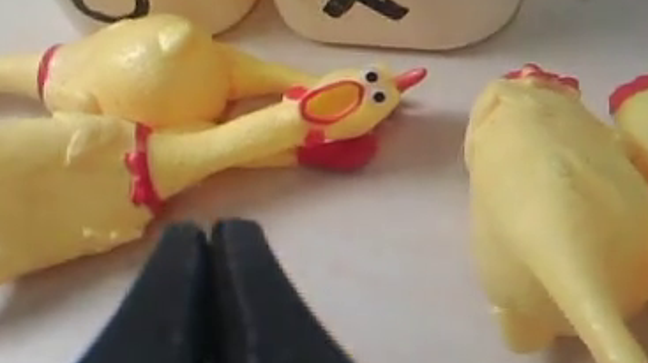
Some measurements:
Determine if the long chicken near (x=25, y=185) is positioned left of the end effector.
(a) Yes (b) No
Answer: a
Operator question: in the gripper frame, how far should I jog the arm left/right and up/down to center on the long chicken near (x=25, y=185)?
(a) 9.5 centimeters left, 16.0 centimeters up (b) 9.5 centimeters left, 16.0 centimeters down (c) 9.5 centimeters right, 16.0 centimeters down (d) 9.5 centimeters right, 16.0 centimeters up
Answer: b
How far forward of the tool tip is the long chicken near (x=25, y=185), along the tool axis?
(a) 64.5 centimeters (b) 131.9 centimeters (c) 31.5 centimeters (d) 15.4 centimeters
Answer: c
